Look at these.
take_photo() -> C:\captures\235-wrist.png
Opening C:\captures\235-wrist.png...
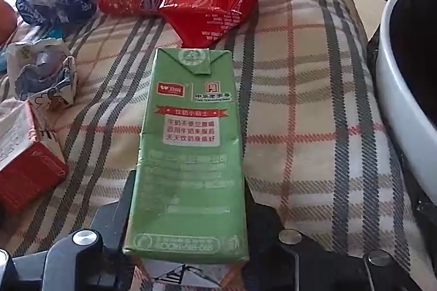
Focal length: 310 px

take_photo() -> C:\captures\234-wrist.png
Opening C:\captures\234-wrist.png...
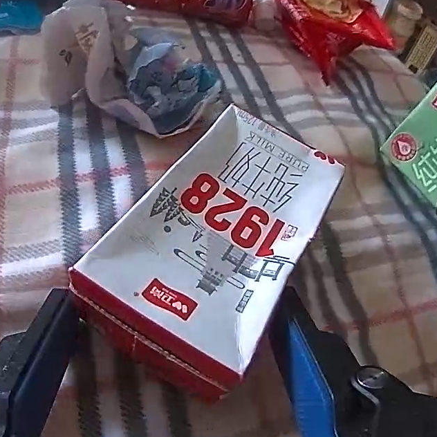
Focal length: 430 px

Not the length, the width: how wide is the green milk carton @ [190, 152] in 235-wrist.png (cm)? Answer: 3.1 cm
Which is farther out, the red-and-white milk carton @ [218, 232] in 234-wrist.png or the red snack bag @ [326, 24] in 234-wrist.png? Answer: the red snack bag
